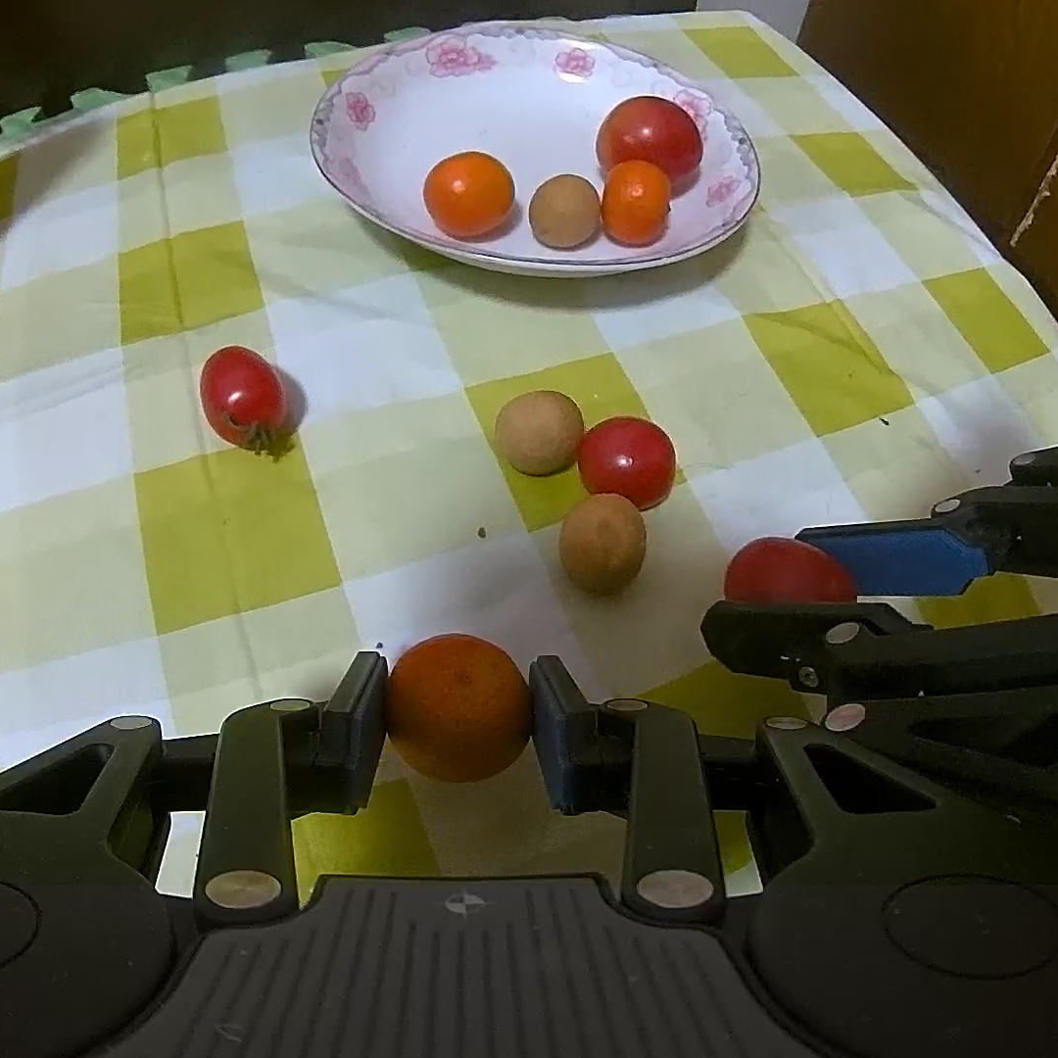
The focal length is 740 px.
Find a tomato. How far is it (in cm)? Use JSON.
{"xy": [625, 455], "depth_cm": 20.7}
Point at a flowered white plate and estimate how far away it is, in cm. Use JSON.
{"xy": [527, 96], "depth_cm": 31.7}
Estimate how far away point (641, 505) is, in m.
0.214
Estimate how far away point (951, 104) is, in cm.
61.0
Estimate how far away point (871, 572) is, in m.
0.164
